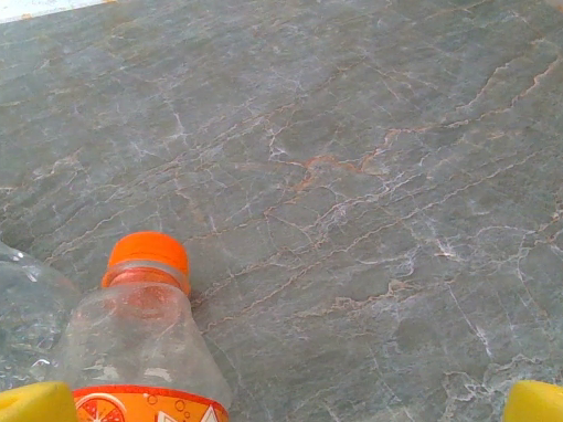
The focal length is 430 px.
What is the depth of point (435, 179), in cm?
21.1
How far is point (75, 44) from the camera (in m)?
0.332
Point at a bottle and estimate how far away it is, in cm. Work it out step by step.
Position in the image: (152, 394)
Opposite edges: (55, 372), (217, 369)
Span in pixels = √((217 - 55)² + (372 - 369)²) = 162 px
Real span ≈ 4.3 cm
Depth = focal length × real span / span in pixels = 430 × 4.3 / 162 = 11.4 cm
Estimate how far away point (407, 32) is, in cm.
29.9
